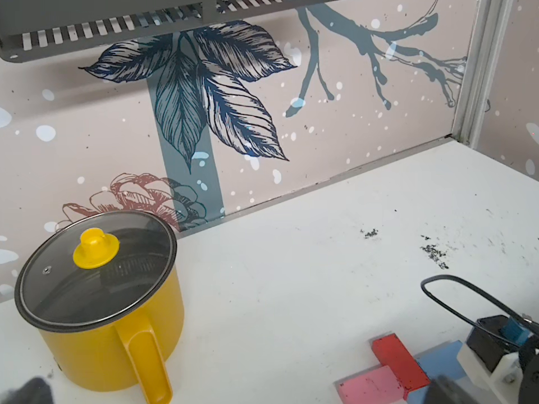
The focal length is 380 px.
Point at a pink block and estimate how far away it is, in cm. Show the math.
Position in the image: (370, 390)
Opposite edges: (342, 402), (397, 380)
Size in the image = √((397 − 342)² + (402 − 380)²) = 59 px
True size ≈ 6.3 cm
Distance = focal length × true size / size in the image = 380 × 6.3 / 59 = 40.6 cm
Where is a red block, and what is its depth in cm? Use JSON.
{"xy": [393, 356], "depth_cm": 41.5}
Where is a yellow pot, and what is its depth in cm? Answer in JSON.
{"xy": [97, 292], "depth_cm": 37.8}
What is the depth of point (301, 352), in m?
0.45
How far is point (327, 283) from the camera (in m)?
0.53
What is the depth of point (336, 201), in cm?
67.0
